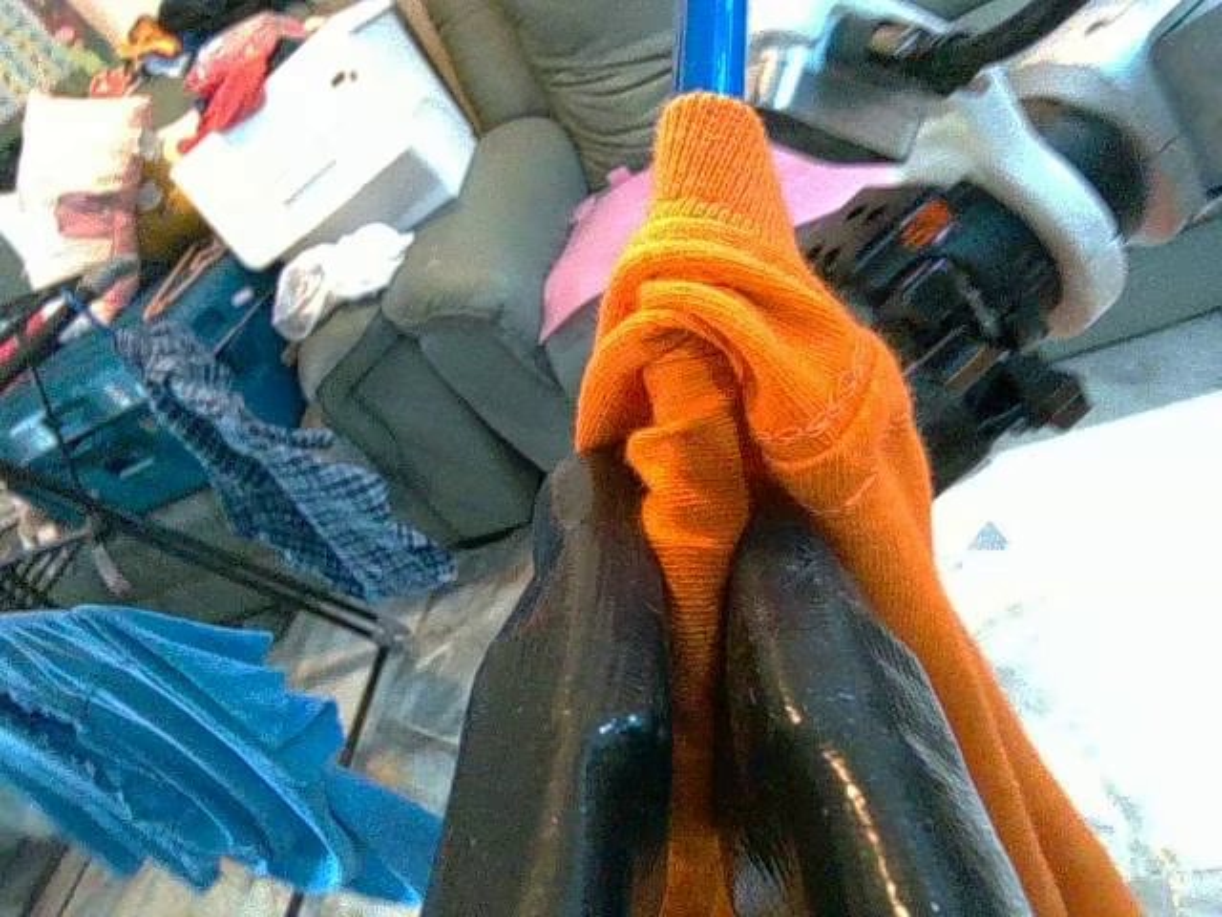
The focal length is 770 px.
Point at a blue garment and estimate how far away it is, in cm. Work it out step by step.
Pixel: (319, 511)
Opposite edges: (146, 386), (434, 587)
Size in pixels = sqrt((434 - 146)^2 + (587 - 386)^2) = 351 px
Actual size ≈ 39.4 cm
Depth = focal length * actual size / size in pixels = 770 * 39.4 / 351 = 86.4 cm
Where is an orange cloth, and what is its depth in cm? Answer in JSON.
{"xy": [732, 377], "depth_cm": 7.4}
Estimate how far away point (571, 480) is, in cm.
8.1
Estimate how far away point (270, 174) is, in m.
1.137
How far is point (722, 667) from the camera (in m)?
0.072
